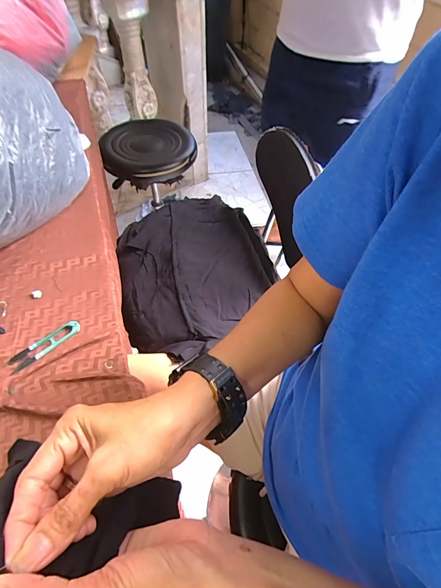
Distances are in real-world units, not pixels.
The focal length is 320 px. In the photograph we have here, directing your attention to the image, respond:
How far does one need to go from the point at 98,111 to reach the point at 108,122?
0.073 m

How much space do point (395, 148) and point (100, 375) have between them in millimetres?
396

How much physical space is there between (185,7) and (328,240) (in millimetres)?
1351

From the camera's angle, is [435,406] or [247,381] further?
[247,381]

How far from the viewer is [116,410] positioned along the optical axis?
0.738 feet

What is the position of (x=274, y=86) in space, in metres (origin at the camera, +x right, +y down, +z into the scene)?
(0.152, -0.585, 0.909)

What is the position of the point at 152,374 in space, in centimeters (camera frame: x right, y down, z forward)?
(-11.3, 13.4, 53.5)

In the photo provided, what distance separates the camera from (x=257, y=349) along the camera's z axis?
29.6 cm

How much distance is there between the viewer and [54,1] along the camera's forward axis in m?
0.820

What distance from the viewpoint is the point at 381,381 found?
249mm

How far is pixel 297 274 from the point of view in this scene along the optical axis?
0.362m

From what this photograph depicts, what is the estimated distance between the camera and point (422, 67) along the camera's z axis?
0.185 meters

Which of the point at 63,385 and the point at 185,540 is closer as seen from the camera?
the point at 185,540

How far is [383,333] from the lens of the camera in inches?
9.38

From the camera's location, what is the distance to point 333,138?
0.823 meters

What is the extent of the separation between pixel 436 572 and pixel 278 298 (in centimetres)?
23.9

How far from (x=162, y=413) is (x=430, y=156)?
0.227m

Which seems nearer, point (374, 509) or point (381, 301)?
point (381, 301)

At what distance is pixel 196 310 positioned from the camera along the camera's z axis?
61.2cm

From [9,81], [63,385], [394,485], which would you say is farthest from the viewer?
[9,81]

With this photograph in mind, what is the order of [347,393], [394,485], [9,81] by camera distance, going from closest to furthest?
[394,485], [347,393], [9,81]

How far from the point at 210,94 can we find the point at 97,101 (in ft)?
3.879

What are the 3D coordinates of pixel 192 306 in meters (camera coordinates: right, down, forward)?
(-0.053, 0.025, 0.617)
